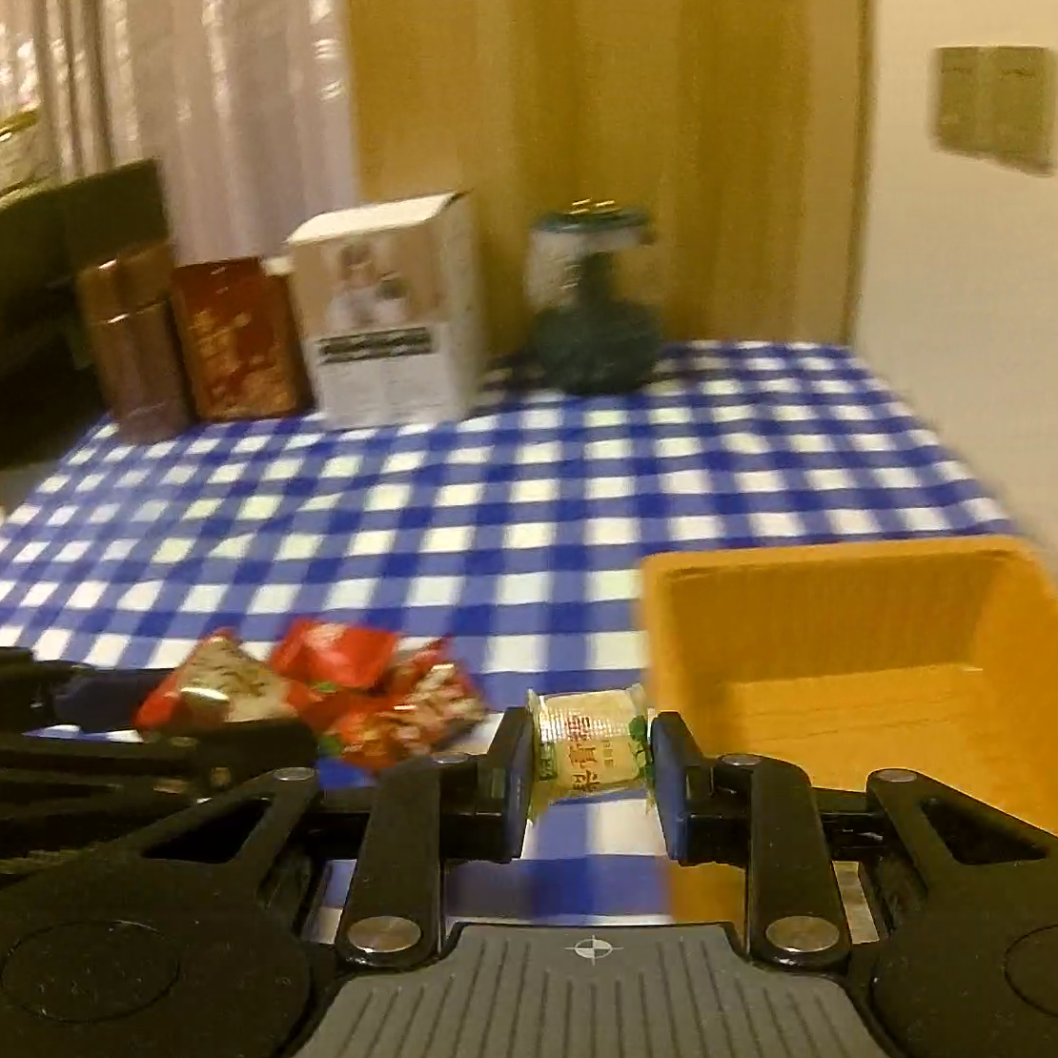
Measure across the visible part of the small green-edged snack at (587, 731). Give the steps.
Real size: about 2.1 cm
Edges: (585, 693), (592, 795)
Apparent size = sqrt((592 - 585)^2 + (795 - 693)^2) = 102 px
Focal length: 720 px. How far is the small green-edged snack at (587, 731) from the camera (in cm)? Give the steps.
Depth = focal length * real size / apparent size = 720 * 2.1 / 102 = 14.8 cm
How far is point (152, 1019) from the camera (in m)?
0.04
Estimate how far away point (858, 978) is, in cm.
5.2
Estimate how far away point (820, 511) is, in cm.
48.5
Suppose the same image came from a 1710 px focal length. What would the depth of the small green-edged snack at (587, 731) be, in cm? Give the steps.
Depth = focal length * real size / apparent size = 1710 * 2.1 / 102 = 35.2 cm
